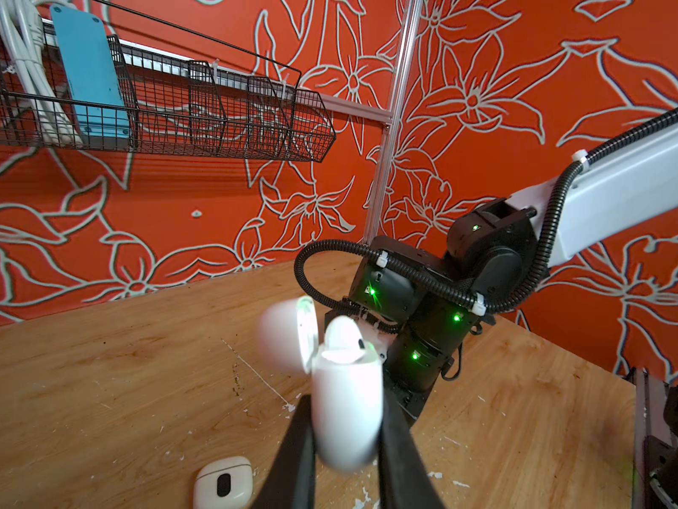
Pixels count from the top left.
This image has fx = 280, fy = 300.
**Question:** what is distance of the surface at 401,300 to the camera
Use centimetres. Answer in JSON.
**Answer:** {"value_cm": 26.7}

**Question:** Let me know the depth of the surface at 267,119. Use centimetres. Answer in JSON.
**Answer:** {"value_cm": 62.1}

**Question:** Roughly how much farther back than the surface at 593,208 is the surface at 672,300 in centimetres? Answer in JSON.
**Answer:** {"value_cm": 31.5}

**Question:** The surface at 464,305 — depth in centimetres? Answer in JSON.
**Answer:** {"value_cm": 24.2}

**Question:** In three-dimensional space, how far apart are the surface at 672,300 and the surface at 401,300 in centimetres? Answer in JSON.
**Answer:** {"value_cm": 64.7}

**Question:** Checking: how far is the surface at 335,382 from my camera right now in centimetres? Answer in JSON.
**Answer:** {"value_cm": 7.6}

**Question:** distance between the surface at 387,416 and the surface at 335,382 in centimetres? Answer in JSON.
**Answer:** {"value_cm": 1.9}

